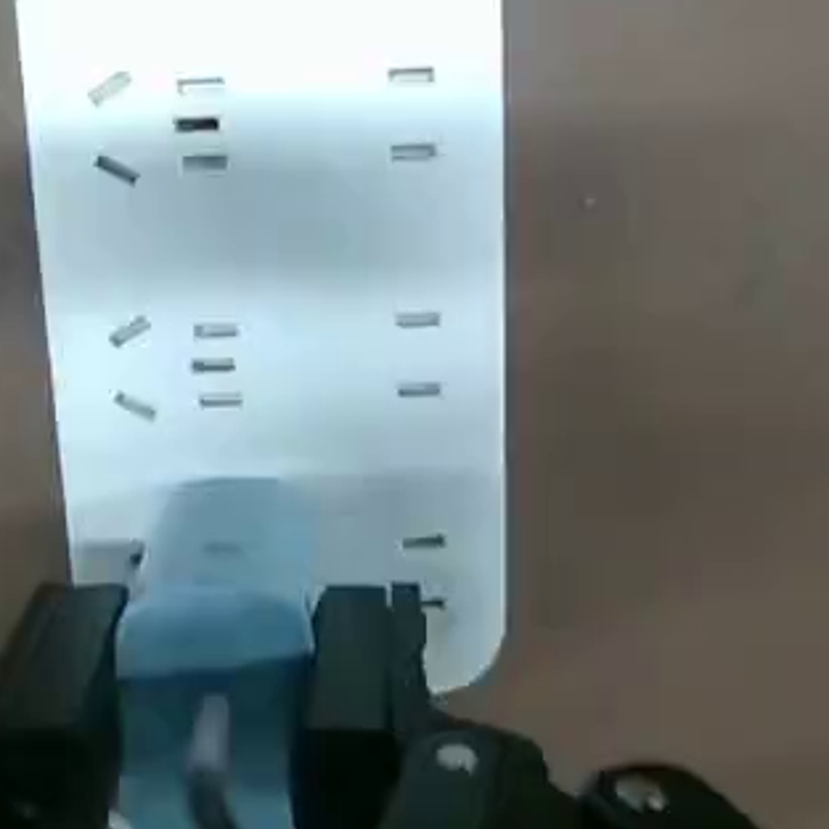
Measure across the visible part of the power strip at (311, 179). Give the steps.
True span ≈ 7.9 cm
Edge pixels: (32, 184), (504, 177)
Span in the image = √((504 − 32)² + (184 − 177)²) = 472 px
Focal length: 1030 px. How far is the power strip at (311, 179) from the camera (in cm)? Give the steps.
Depth = focal length × true span ÷ span in the image = 1030 × 7.9 ÷ 472 = 17.2 cm
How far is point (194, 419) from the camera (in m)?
0.179
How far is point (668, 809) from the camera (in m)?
0.095
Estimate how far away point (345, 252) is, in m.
0.173
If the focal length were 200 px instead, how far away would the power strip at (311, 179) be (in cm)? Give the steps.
Depth = focal length × true span ÷ span in the image = 200 × 7.9 ÷ 472 = 3.3 cm
